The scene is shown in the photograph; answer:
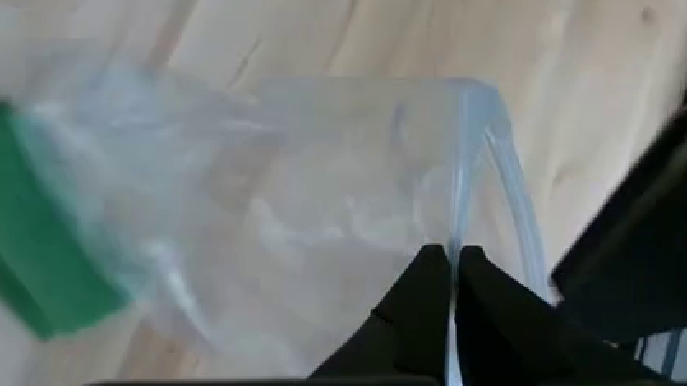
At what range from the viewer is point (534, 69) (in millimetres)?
419

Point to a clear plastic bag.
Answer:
(311,209)

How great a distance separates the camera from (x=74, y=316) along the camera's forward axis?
0.26 meters

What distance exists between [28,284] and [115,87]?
10.6 centimetres

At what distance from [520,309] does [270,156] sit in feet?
0.87

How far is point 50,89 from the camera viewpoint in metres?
0.28

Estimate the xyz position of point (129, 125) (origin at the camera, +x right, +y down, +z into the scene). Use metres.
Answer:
(-0.112, -0.036, 0.295)

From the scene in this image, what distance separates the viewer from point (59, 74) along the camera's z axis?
281mm

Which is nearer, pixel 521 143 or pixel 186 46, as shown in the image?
pixel 186 46

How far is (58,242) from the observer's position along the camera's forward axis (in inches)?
9.87

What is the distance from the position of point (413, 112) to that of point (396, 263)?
10.5 centimetres

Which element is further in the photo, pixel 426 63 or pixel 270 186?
pixel 426 63

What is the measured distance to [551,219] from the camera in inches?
16.95

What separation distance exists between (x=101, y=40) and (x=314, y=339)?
0.690 ft

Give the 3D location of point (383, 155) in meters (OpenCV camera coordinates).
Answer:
(0.028, -0.026, 0.358)

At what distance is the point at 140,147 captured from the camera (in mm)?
297

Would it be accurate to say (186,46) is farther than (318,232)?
No

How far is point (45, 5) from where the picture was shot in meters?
0.28
